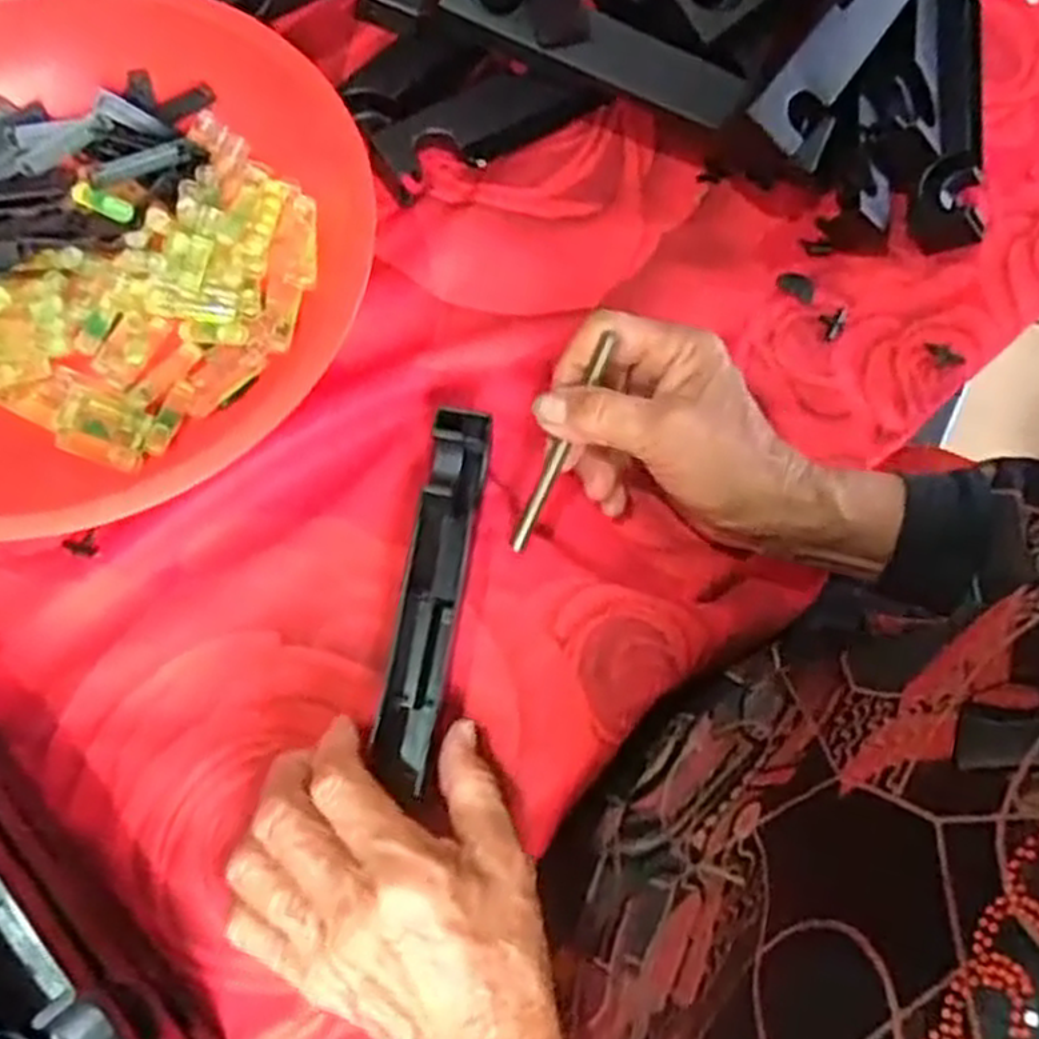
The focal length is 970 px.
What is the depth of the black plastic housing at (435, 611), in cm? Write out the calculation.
Edge pixels: (462, 409), (393, 800)
Real span ≈ 16.3 cm
Span in the image = √((462 − 393)² + (800 − 409)²) = 397 px
Distance from the camera = focal length × real span ÷ span in the image = 970 × 16.3 ÷ 397 = 39.8 cm
